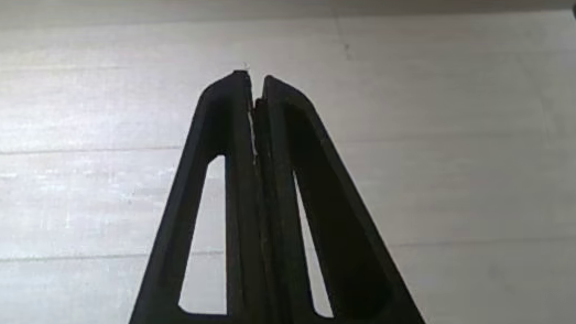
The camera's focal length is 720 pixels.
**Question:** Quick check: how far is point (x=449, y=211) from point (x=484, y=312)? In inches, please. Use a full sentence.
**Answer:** Going straight from point (x=449, y=211) to point (x=484, y=312) covers 6.2 in.

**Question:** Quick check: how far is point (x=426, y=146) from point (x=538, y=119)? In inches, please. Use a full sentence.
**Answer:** Going straight from point (x=426, y=146) to point (x=538, y=119) covers 7.5 in.

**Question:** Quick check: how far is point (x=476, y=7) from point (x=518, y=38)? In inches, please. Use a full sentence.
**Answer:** Going straight from point (x=476, y=7) to point (x=518, y=38) covers 4.2 in.

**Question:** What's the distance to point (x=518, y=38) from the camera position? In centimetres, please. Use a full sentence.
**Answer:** The camera sees point (x=518, y=38) at a depth of 130.2 cm.

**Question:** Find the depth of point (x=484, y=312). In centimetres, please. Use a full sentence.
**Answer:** Along the camera's viewing axis, point (x=484, y=312) is 89.7 cm out.

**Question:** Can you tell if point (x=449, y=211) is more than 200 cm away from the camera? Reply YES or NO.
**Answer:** NO

